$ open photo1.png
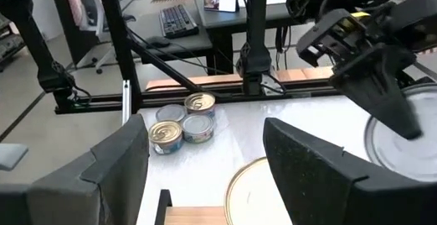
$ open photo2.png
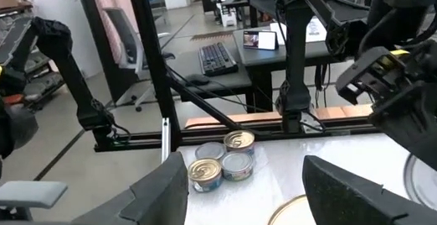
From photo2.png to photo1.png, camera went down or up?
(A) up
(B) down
(B)

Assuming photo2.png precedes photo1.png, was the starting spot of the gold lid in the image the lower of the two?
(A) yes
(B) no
(A)

